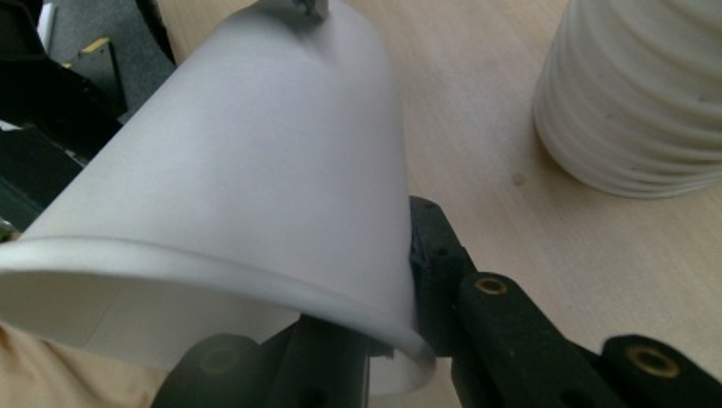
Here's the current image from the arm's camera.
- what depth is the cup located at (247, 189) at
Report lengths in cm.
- It's about 6.2 cm away.
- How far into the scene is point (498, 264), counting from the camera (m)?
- I'd estimate 0.171 m.
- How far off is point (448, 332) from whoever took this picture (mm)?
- That's 78 mm.
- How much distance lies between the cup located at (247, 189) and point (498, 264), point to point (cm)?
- Estimated: 14.0 cm.
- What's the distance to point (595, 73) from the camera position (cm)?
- Depth: 11.4 cm.
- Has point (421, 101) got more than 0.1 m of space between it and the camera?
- yep
